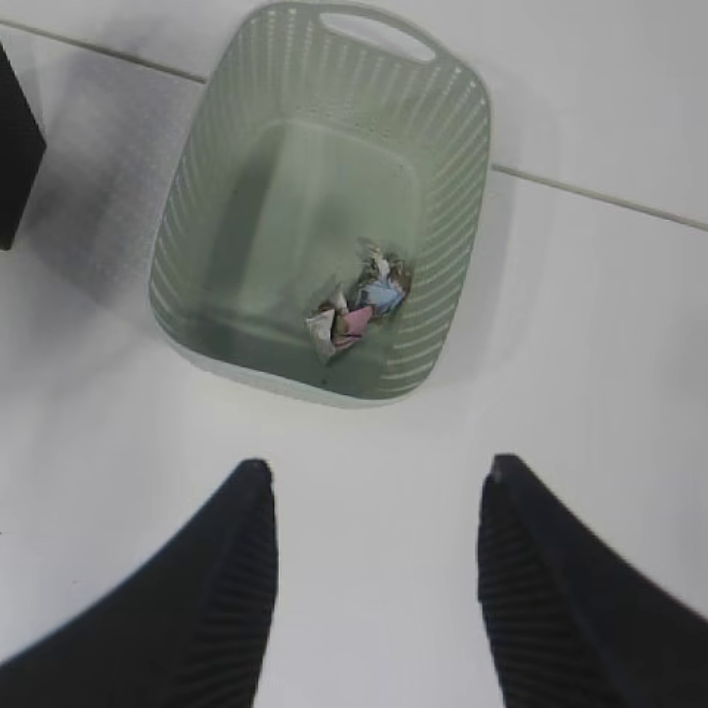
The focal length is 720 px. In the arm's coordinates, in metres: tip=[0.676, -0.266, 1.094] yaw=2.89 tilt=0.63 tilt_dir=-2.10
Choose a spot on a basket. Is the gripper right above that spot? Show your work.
Basket: at (322, 207)
Going straight down, the gripper lands at: (263, 461)
Error right in the picture ≈ 0.035 m
Error up in the picture ≈ 0.161 m
Picture right, in the arm's axes = (cos(yaw), sin(yaw)) = (cos(2.89), sin(2.89)) = (-0.969, 0.249)
Picture up, in the arm's axes = (-sin(yaw), cos(yaw)) = (-0.249, -0.969)
Move = error right · picture right + error up · picture up = 0.035 · (-0.969, 0.249) + 0.161 · (-0.249, -0.969) = (-0.074, -0.147) m
Goal = tip + move = (0.676, -0.266) + (-0.074, -0.147) = (0.602, -0.413) m
Distance to move = √((-0.074)² + (-0.147)²) = 0.165 m
Lined up (within 0.02 m)? 0.165 ≥ 0.02, so no
